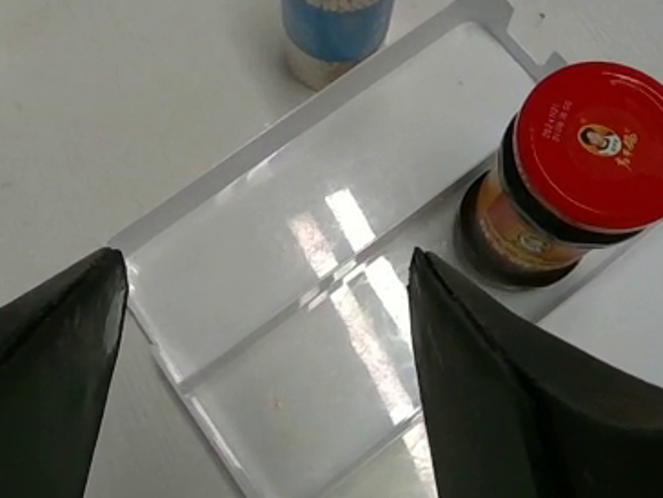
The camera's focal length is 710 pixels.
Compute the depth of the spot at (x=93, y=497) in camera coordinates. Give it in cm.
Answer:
36.0 centimetres
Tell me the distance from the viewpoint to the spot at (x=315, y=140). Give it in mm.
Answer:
402 millimetres
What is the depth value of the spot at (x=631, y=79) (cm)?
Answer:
26.7 centimetres
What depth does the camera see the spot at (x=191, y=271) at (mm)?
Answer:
383 millimetres
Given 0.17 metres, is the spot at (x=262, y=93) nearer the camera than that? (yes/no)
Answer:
no
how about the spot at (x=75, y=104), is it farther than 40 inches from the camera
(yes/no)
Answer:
no
